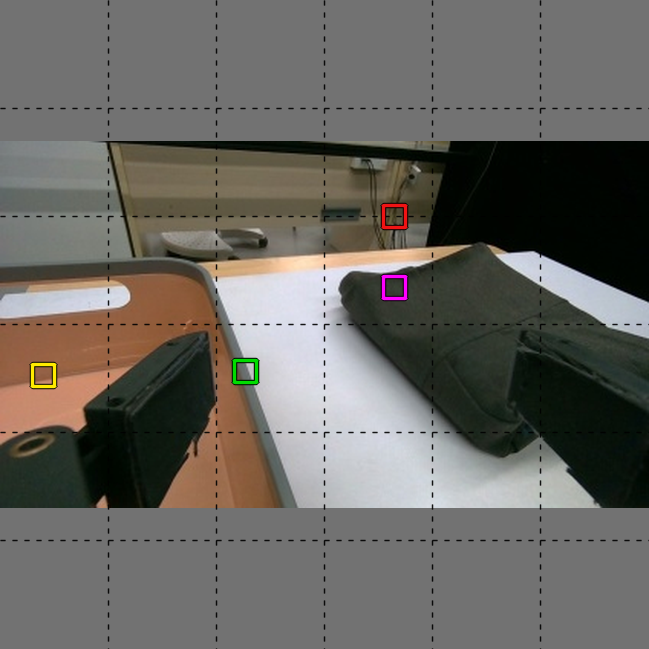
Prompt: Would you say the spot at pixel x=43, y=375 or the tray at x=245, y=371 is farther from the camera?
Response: The spot at pixel x=43, y=375.

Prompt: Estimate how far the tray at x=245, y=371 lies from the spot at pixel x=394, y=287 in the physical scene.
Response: 211 mm.

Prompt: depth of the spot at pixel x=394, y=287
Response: 327 mm.

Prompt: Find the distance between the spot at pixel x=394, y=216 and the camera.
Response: 1701 mm.

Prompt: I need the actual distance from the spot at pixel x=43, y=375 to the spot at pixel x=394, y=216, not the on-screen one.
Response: 1670 mm.

